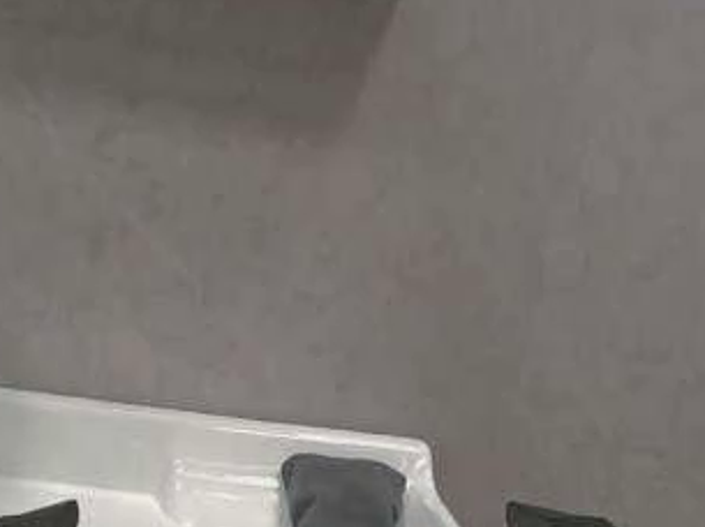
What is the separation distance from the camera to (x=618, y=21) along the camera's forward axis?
2.527 ft

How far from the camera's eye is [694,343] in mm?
836

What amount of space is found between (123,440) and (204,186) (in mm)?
216

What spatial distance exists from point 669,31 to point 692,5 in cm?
2.7

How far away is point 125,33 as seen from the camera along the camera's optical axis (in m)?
0.69

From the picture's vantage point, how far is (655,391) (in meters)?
0.84

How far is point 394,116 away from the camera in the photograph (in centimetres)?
74.5

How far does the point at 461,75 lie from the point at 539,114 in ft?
0.25

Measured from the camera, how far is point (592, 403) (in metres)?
0.83

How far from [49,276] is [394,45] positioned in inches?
13.09

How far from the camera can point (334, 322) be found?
30.04 inches

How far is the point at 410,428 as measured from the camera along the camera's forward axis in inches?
31.22

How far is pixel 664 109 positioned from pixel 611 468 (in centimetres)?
32.0

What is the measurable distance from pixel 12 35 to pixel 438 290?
1.313 feet

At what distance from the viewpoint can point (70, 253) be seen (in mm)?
705

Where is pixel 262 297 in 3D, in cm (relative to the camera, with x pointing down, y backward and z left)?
(2.8, -74.5, 7.7)

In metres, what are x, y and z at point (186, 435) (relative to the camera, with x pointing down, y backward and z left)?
(0.141, -0.717, 0.137)

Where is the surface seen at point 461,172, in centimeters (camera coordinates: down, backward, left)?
(-7.5, -76.6, -8.7)
